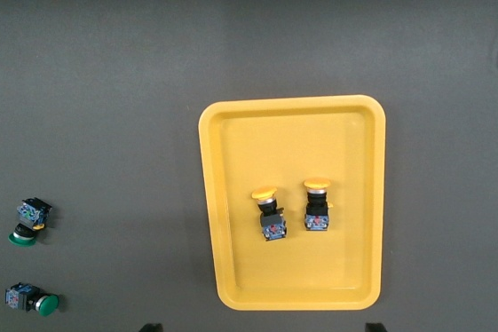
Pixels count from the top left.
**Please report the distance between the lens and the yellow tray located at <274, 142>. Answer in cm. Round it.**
52 centimetres

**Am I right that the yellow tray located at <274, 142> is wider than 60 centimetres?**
No

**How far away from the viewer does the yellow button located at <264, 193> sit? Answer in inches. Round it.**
20 inches

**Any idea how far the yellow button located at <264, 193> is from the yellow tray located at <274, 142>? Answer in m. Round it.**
0.08 metres

